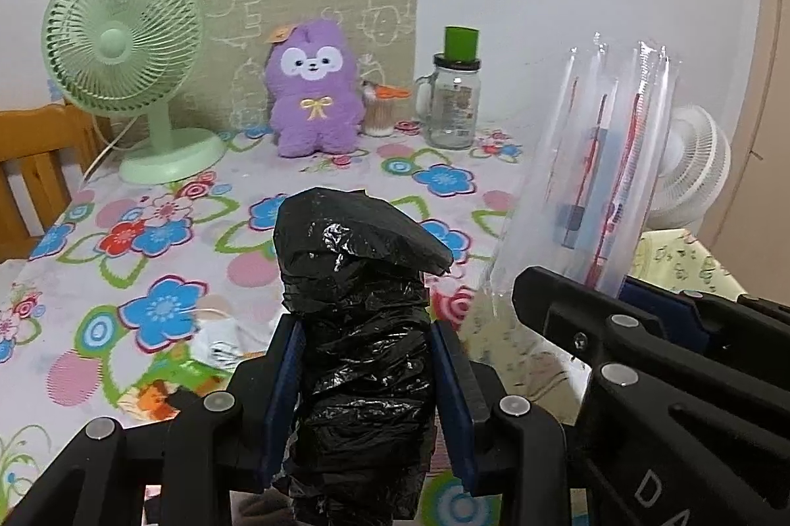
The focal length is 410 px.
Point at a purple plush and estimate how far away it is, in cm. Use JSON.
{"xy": [312, 72], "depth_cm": 55.4}
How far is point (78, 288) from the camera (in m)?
0.328
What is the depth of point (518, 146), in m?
0.633
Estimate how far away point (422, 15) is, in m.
0.625
